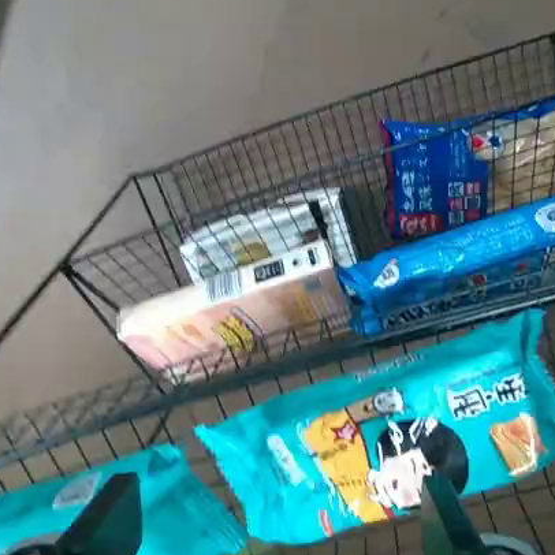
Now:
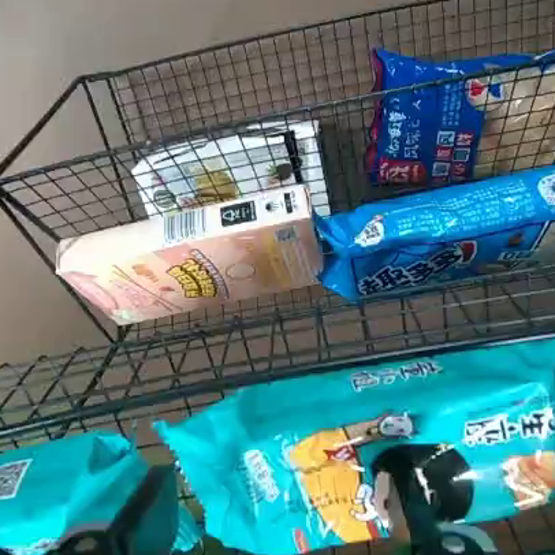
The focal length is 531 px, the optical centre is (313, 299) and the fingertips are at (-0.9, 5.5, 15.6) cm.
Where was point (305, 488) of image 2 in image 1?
[324, 471]
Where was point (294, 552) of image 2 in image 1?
[322, 535]
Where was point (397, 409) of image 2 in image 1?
[387, 386]
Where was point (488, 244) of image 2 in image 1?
[497, 274]
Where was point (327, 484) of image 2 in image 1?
[342, 467]
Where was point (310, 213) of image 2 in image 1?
[332, 264]
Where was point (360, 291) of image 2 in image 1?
[385, 330]
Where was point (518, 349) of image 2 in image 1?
[488, 332]
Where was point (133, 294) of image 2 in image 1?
[183, 352]
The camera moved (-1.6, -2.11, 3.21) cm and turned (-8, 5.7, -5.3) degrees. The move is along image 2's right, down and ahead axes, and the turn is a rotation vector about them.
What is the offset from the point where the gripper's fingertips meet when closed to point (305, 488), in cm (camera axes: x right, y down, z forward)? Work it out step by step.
In image 1: (324, 471)
Lens distortion: small
With the camera's turn undone = (324, 471) rotated by (8, -5.7, 5.3) degrees = (259, 391)
Shift in y = 391 − 488 = -97 px
Pixels from centre = 391 − 299 = 92 px
Depth = (focal length × move down − pixels from centre × move ahead) ÷ shift = (531 × (-2.11) − 92 × 3.21) ÷ (-97) = (-1120.41 − 295.32) ÷ (-97) = -1415.73 ÷ (-97) = 14.6 cm
Right of the camera = (x − centre x) × depth ÷ focal length = (305 − 313) × 14.6 ÷ 531 = -0.2 cm
Down from the camera = (y − centre y) × depth ÷ focal length = (488 − 299) × 14.6 ÷ 531 = 5.2 cm
Offset = (right, down, depth) − fingertips = (-0.2, 5.2, 14.6) − (-0.9, 5.5, 15.6) = (0.7, -0.3, -1.0) cm
Between the fingers? yes
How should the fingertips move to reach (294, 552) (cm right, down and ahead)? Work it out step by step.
In image 1: (322, 535)
Lens distortion: small
With the camera's turn undone = (322, 535) rotated by (8, -5.7, 5.3) degrees = (252, 449)
Shift in y = 449 − 552 = -103 px
Pixels from centre = 449 − 299 = 150 px
Depth = (focal length × move down − pixels from centre × move ahead) ÷ shift = (531 × (-2.11) − 150 × 3.21) ÷ (-103) = (-1120.41 − 481.5) ÷ (-103) = -1601.91 ÷ (-103) = 15.6 cm
Right of the camera = (x − centre x) × depth ÷ focal length = (294 − 313) × 15.6 ÷ 531 = -0.6 cm
Down from the camera = (y − centre y) × depth ÷ focal length = (552 − 299) × 15.6 ÷ 531 = 7.4 cm
Offset = (right, down, depth) − fingertips = (-0.6, 7.4, 15.6) − (-0.9, 5.5, 15.6) = (0.3, 1.9, 0.0) cm
Between the fingers? no
